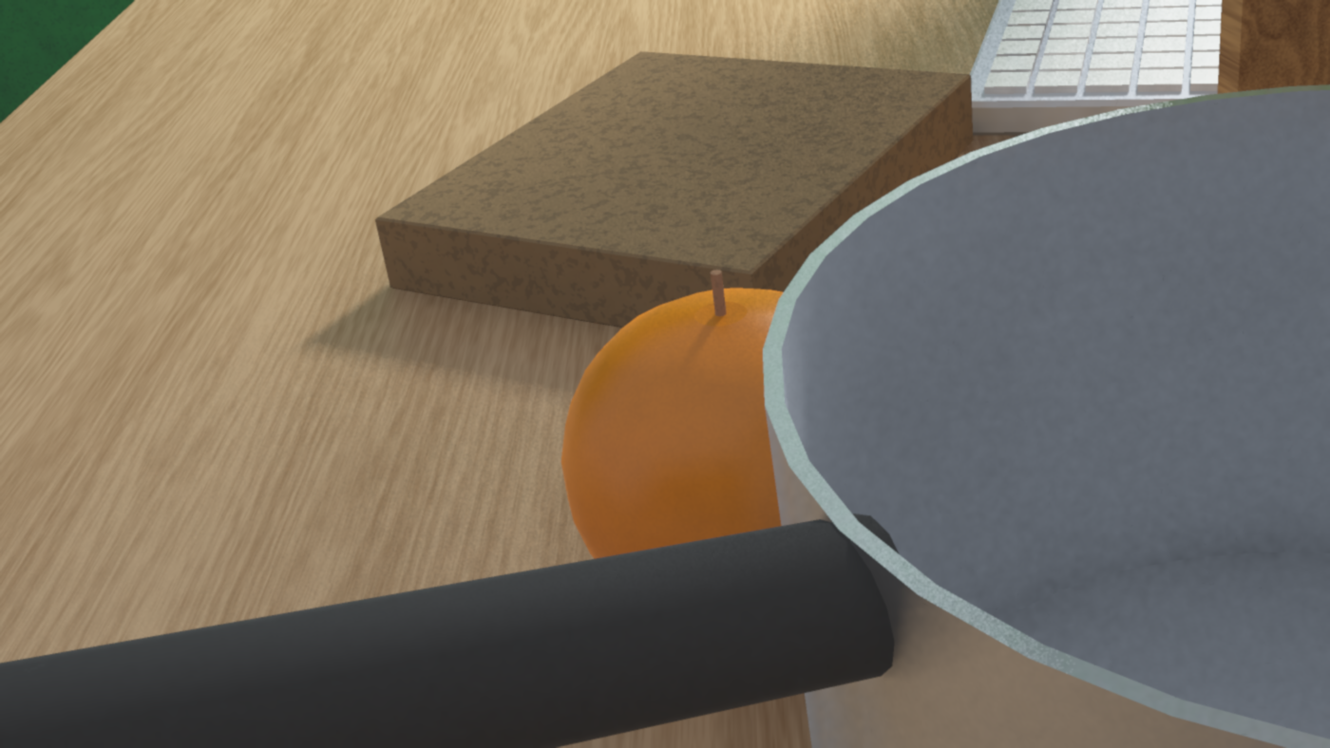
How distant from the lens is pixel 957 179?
1.022 feet

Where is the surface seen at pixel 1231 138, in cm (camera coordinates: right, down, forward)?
(11.5, -4.8, 32.8)

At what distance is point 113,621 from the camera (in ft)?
1.356

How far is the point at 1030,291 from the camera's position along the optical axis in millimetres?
333

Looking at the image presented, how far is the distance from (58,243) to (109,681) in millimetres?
514

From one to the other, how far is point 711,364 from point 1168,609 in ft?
0.385

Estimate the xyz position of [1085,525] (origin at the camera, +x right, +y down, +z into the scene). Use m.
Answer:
(0.095, 0.034, 0.365)

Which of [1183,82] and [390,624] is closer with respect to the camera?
[390,624]

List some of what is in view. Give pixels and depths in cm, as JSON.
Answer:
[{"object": "box", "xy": [673, 183], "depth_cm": 55.0}]

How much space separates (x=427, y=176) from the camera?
2.173ft

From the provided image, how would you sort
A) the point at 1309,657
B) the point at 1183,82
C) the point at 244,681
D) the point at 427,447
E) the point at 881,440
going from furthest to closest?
the point at 1183,82
the point at 427,447
the point at 1309,657
the point at 881,440
the point at 244,681

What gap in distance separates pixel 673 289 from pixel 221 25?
505mm

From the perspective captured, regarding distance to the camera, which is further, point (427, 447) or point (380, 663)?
point (427, 447)

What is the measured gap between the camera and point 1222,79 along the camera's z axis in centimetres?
54.0

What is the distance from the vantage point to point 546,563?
0.412 meters

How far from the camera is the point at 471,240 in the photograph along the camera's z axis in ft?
1.763

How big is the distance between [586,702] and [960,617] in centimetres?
4.6

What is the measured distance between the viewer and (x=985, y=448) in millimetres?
342
